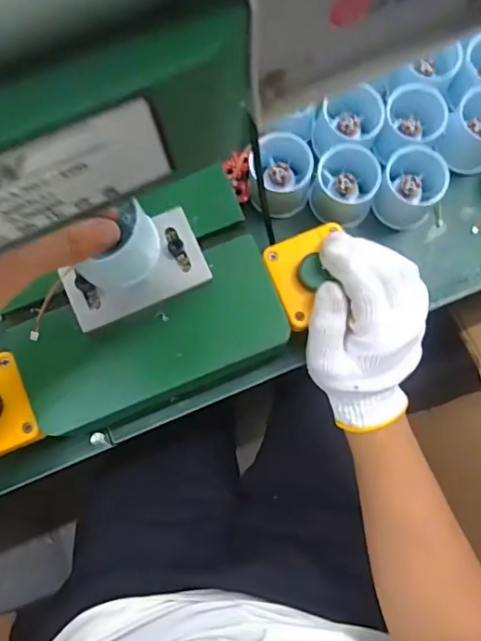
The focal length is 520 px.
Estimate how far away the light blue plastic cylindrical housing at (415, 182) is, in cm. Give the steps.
Opposite edges: (430, 147), (390, 229)
Actual size ~ 7.8 cm
Size in the image = sqrt((430 - 390)**2 + (229 - 147)**2) = 91 px
Depth = focal length * actual size / size in the image = 520 * 7.8 / 91 = 44.6 cm
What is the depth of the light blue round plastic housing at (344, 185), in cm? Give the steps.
Opposite edges: (356, 144), (333, 222)
Actual size ~ 6.9 cm
Size in the image = sqrt((356 - 333)**2 + (222 - 144)**2) = 81 px
Depth = focal length * actual size / size in the image = 520 * 6.9 / 81 = 44.3 cm
